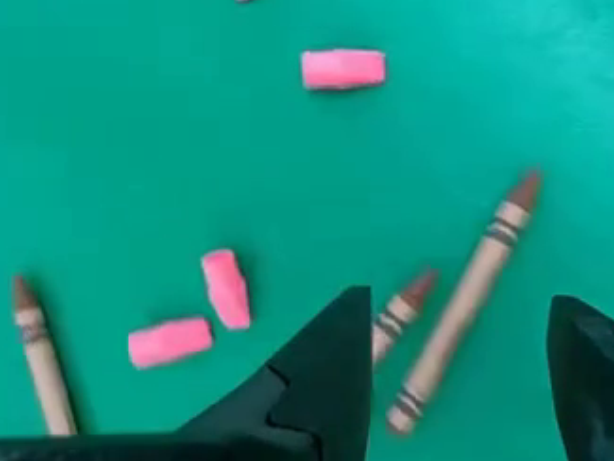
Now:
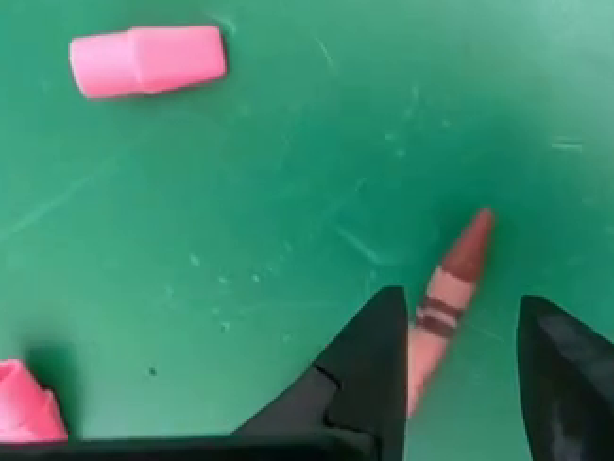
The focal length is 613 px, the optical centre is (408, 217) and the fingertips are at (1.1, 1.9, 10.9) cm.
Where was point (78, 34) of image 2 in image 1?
[304, 49]
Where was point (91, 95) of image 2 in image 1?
[309, 85]
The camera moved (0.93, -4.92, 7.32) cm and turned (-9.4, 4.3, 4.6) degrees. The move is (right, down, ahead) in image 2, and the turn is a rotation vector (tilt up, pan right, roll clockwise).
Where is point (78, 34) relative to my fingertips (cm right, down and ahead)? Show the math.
Match in image 1: (304, 49)
Lens distortion: small
Corrected for the turn = (304, 49) rotated by (9.4, -4.3, -4.6) degrees = (229, -57)
Disparity in x = 229 - 78 = 151 px
Pixels from centre = 229 - 408 = -179 px
Depth = (focal length * move right - pixels from centre * move ahead) / disparity = (613 * 0.93 - (-179) * 7.32) / 151 = (570.09 - (-1310.28)) / 151 = 1880.37 / 151 = 12.5 cm
Right of the camera = (x - centre x) * depth / focal length = (78 - 408) * 12.5 / 613 = -6.7 cm
Down from the camera = (y - centre y) * depth / focal length = (34 - 217) * 12.5 / 613 = -3.7 cm
From the fingertips = (right, down, depth) - fingertips = (-6.7, -3.7, 12.5) - (1.1, 1.9, 10.9) = (-7.8, -5.6, 1.6) cm
Would closing now pinch that exact spot? no
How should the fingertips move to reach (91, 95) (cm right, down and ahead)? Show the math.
Match in image 1: (309, 85)
Lens distortion: small
Corrected for the turn = (309, 85) rotated by (9.4, -4.3, -4.6) degrees = (240, -17)
Disparity in x = 240 - 91 = 149 px
Pixels from centre = 240 - 408 = -168 px
Depth = (focal length * move right - pixels from centre * move ahead) / disparity = (613 * 0.93 - (-168) * 7.32) / 149 = (570.09 - (-1229.76)) / 149 = 1799.85 / 149 = 12.1 cm
Right of the camera = (x - centre x) * depth / focal length = (91 - 408) * 12.1 / 613 = -6.3 cm
Down from the camera = (y - centre y) * depth / focal length = (95 - 217) * 12.1 / 613 = -2.4 cm
From the fingertips = (right, down, depth) - fingertips = (-6.3, -2.4, 12.1) - (1.1, 1.9, 10.9) = (-7.4, -4.3, 1.2) cm
Would closing now pinch that exact spot? no
